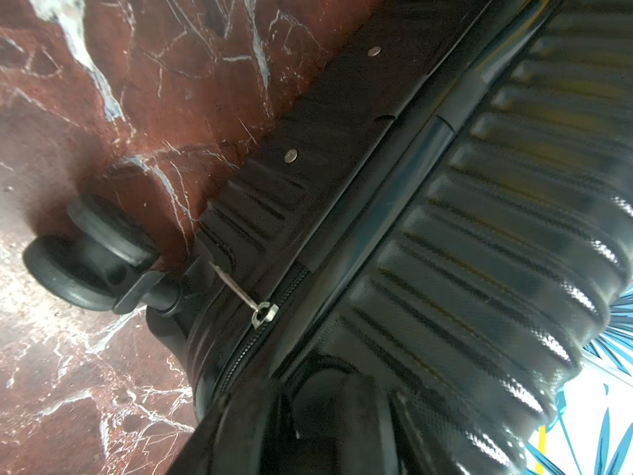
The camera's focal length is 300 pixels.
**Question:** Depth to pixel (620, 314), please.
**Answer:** 63 centimeters.

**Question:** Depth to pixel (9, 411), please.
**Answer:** 20 centimeters.

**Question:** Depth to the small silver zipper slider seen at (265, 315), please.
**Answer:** 15 centimeters.

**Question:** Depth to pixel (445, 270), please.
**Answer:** 14 centimeters.

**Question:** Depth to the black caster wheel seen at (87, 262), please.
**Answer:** 15 centimeters.

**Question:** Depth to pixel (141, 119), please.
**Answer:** 18 centimeters.

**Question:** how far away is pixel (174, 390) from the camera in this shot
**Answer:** 29 centimeters.

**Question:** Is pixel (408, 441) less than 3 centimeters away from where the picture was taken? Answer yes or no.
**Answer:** No.

